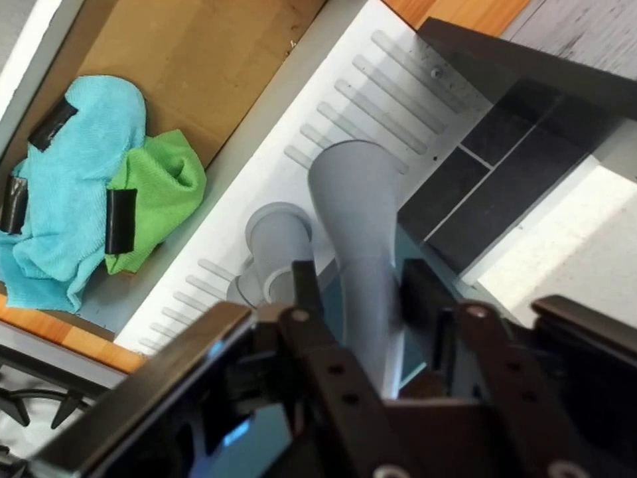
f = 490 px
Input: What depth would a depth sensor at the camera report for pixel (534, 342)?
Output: About 0.126 meters.
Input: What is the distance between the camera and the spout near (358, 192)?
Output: About 0.189 meters.
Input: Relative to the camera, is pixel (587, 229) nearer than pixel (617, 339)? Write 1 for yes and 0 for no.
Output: 0
